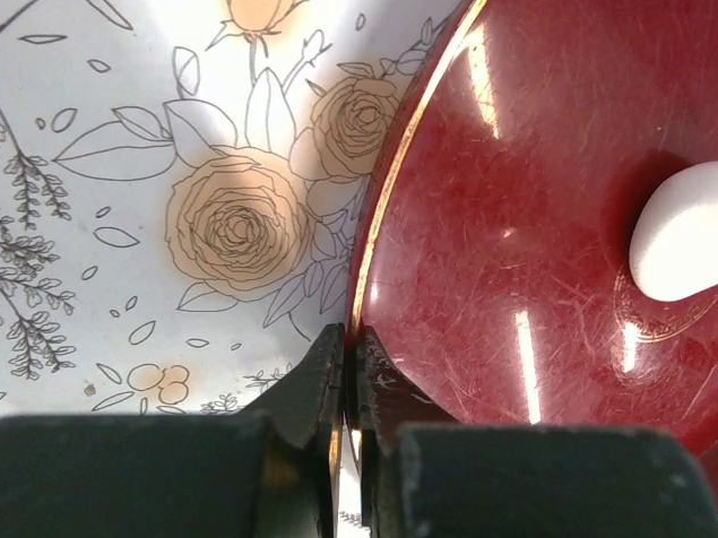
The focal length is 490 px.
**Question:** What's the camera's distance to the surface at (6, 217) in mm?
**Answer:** 110

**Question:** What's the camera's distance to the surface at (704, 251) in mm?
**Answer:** 164

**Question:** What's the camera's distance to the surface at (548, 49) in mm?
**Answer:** 132

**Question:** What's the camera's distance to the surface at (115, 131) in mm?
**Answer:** 111

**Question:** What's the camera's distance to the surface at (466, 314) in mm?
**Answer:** 158

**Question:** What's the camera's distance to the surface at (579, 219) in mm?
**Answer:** 160

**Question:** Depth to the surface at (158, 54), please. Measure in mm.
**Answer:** 108

